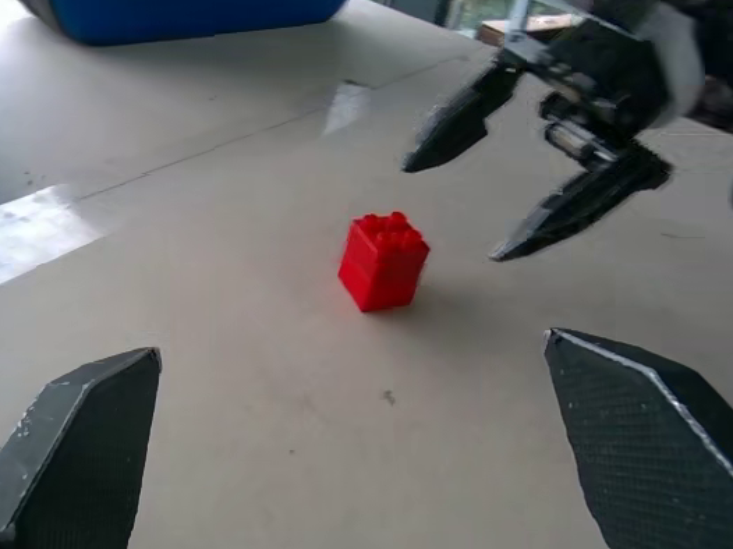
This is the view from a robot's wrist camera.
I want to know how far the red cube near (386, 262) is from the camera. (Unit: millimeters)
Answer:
262
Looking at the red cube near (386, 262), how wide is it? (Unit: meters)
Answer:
0.041
